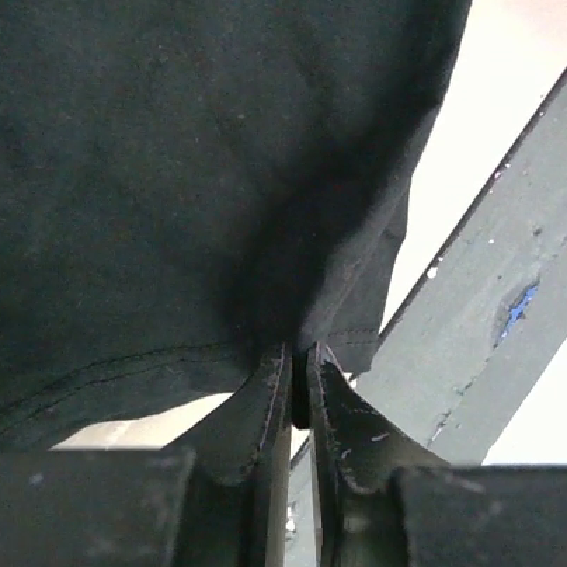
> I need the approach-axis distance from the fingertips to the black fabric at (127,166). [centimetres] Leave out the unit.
2.6
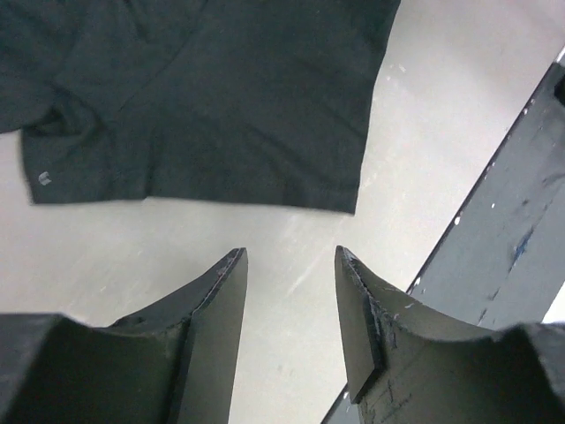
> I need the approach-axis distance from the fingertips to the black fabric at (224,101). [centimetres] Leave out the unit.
9.5
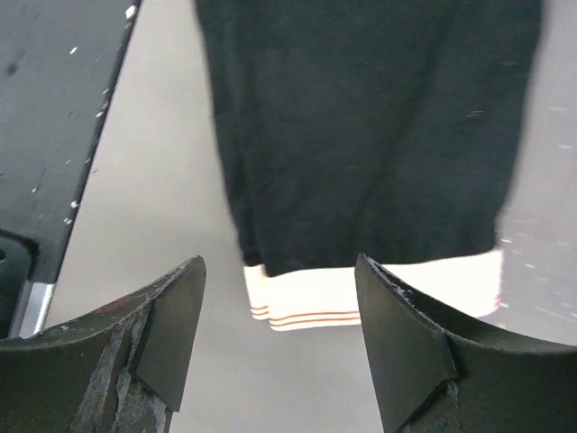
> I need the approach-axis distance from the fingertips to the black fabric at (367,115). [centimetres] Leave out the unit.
8.5
